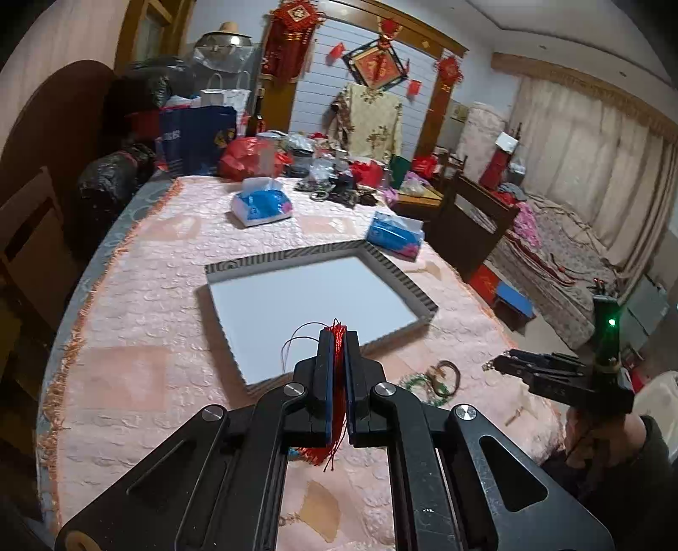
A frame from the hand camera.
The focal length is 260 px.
farther one between the spot at pixel (186, 240) and the spot at pixel (492, 129):
spot at pixel (492, 129)
the striped tray at (297, 257) range from camera (m):
0.48
real distance the striped tray at (297, 257) to the spot at pixel (143, 219) (m):
0.42
depth difference (the spot at pixel (507, 171) farther than the spot at pixel (389, 339)) (m):
2.42
the spot at pixel (537, 135) depth from viewpoint (m):
2.28
